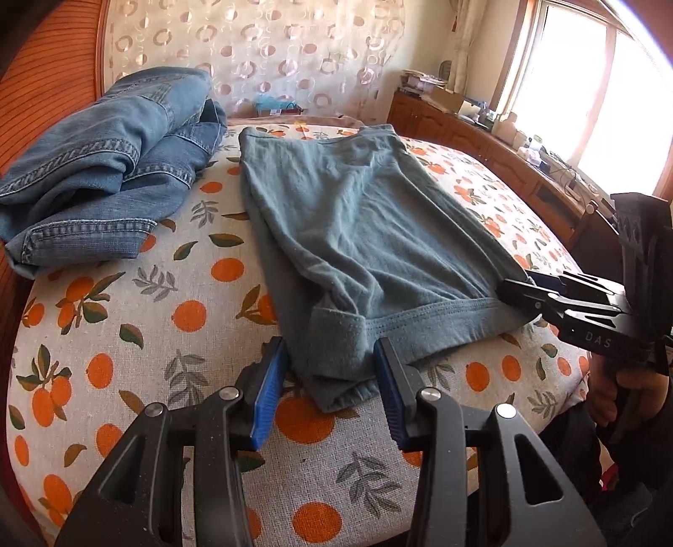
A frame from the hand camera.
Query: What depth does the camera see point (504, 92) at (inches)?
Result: I'd say 47.6 inches.
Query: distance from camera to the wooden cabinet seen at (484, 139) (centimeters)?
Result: Roughly 120.9 centimeters.
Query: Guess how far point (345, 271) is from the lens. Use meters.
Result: Maybe 0.137 meters.
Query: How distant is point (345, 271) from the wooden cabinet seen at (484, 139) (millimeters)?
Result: approx 1671 millimeters
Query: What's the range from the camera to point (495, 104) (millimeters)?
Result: About 1317 millimeters.
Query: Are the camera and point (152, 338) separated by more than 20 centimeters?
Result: no
